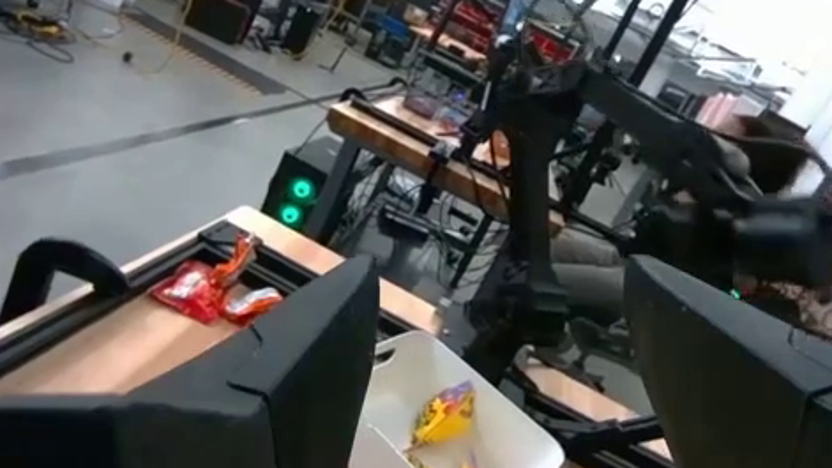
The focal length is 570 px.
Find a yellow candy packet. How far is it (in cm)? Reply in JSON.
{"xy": [446, 415], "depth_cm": 56.4}
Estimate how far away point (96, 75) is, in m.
3.395
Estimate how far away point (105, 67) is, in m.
3.561
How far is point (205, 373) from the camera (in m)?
0.062
